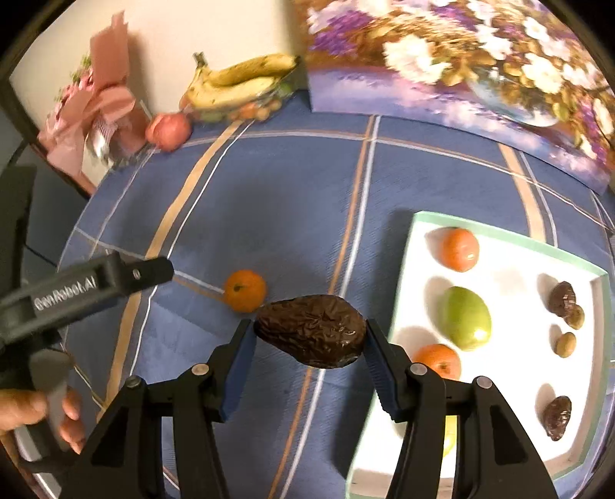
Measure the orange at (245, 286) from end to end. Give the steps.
Physical span ≈ 3.5 cm
Endpoints: (245, 270), (245, 312)
Span in pixels = 312 - 270 = 42 px
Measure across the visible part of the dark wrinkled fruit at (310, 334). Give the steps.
Physical span ≈ 3.4 cm
Endpoints: (310, 295), (310, 365)
Span in pixels = 365 - 295 = 70 px
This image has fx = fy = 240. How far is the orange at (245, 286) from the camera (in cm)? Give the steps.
Distance from the camera = focal length · physical span / span in pixels = 240 · 3.5 / 42 = 20.0 cm
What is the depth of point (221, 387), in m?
0.066
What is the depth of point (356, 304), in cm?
18.8
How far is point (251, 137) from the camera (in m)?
0.311
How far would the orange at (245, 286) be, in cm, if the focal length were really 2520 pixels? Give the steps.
Distance from the camera = focal length · physical span / span in pixels = 2520 · 3.5 / 42 = 210.0 cm
